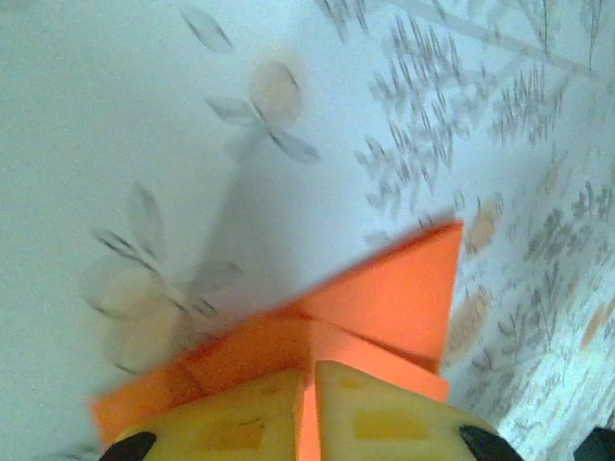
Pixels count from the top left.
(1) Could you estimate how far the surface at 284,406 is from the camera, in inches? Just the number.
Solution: 2.8
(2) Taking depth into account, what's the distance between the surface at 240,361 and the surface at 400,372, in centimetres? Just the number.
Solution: 5.4
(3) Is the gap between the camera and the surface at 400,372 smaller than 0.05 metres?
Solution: No
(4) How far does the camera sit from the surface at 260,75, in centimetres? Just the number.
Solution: 6.4
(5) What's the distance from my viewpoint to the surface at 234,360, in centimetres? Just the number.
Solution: 7.8
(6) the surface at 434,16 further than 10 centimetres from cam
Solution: No
